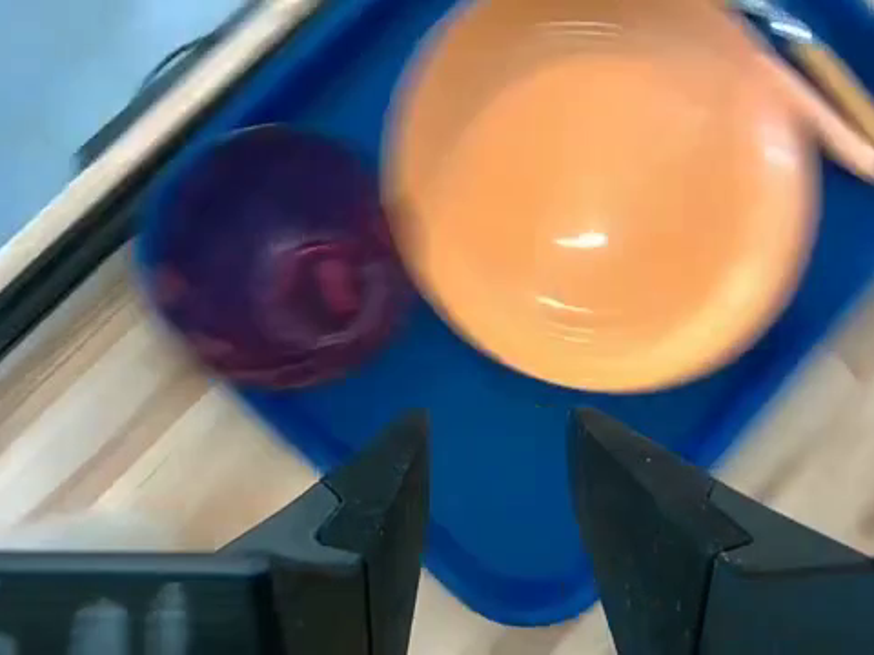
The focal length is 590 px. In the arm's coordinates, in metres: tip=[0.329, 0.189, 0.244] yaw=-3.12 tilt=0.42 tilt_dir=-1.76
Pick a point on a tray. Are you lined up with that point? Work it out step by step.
Tray: at (507, 557)
Where the gripper would land: (432, 390)
Gap right in the picture ~ 0.047 m
Gap up in the picture ~ -0.104 m
Picture right, in the arm's axes = (cos(yaw), sin(yaw)) = (cos(-3.12), sin(-3.12)) = (-1.000, -0.022)
Picture up, in the arm's axes = (-sin(yaw), cos(yaw)) = (0.022, -1.000)
Move = gap right * picture right + gap up * picture up = 0.047 * (-1.000, -0.022) + (-0.104) * (0.022, -1.000) = (-0.049, 0.103) m
New position = tip + move = (0.329, 0.189) + (-0.049, 0.103) = (0.280, 0.292) m
Length of the move = sqrt((-0.049)**2 + 0.103**2) = 0.114 m
Lined up (within 0.02 m)? 0.114 >= 0.02, so no
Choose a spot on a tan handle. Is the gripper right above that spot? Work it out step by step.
Tan handle: at (831, 73)
Where the gripper would land: (432, 390)
Gap right in the picture ~ 0.264 m
Gap up in the picture ~ 0.206 m
Picture right, in the arm's axes = (cos(yaw), sin(yaw)) = (cos(-3.12), sin(-3.12)) = (-1.000, -0.022)
Picture up, in the arm's axes = (-sin(yaw), cos(yaw)) = (0.022, -1.000)
Move = gap right * picture right + gap up * picture up = 0.264 * (-1.000, -0.022) + 0.206 * (0.022, -1.000) = (-0.259, -0.212) m
New position = tip + move = (0.329, 0.189) + (-0.259, -0.212) = (0.070, -0.023) m
Length of the move = sqrt((-0.259)**2 + (-0.212)**2) = 0.335 m
Lined up (within 0.02 m)? 0.335 >= 0.02, so no
